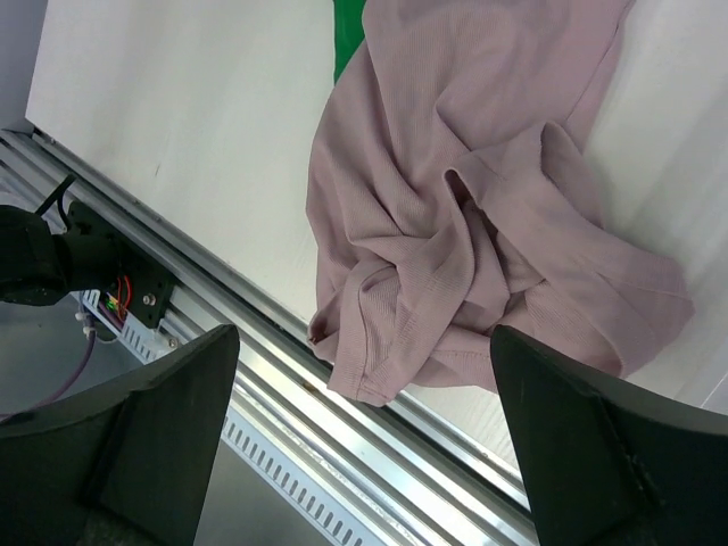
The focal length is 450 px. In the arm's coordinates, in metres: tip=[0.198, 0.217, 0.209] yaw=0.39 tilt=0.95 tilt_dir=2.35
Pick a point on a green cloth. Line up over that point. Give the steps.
Green cloth: at (353, 19)
Going straight down, the gripper lands at: (481, 303)
Gap right in the picture ≈ -0.102 m
Gap up in the picture ≈ 0.216 m
Picture right, in the arm's axes = (cos(yaw), sin(yaw)) = (cos(0.39), sin(0.39)) = (0.925, 0.380)
Picture up, in the arm's axes = (-sin(yaw), cos(yaw)) = (-0.380, 0.925)
Move = gap right × picture right + gap up × picture up = -0.102 × (0.925, 0.380) + 0.216 × (-0.380, 0.925) = (-0.176, 0.161) m
New position = tip + move = (0.198, 0.217) + (-0.176, 0.161) = (0.022, 0.378) m
Distance to move = √((-0.176)² + 0.161²) = 0.239 m
Lined up before the move (within 0.02 m)? 0.239 ≥ 0.02, so no
